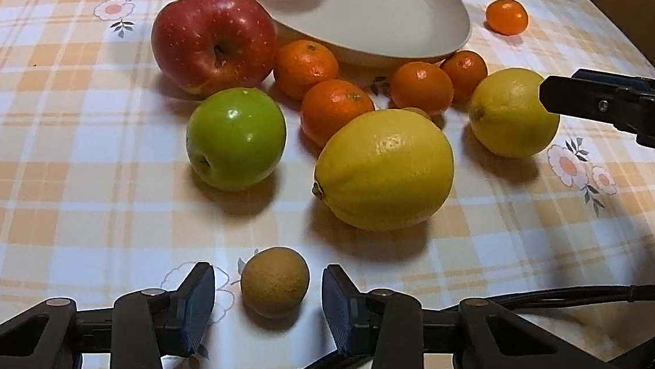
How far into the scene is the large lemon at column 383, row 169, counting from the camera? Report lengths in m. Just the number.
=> 0.169
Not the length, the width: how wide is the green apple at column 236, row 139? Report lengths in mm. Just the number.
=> 44
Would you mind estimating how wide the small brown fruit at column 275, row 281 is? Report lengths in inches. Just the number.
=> 1.0
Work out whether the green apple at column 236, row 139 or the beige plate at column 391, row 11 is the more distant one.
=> beige plate
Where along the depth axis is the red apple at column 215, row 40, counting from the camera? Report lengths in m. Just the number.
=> 0.213
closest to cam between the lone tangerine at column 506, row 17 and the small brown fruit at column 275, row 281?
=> small brown fruit
